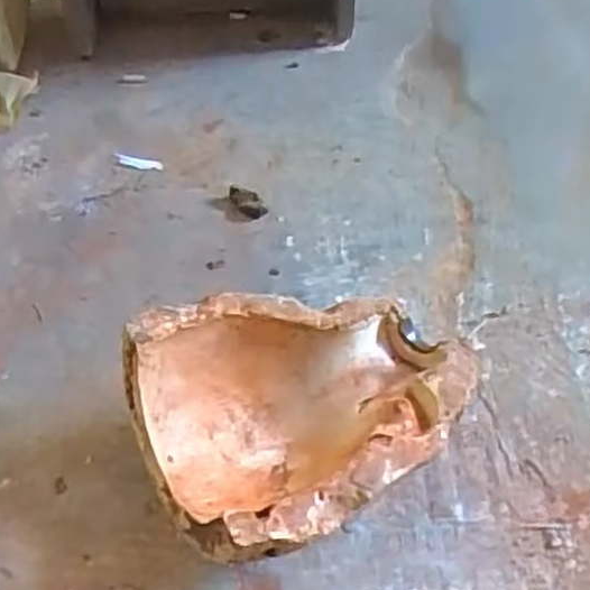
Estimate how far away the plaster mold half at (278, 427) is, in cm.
56.9
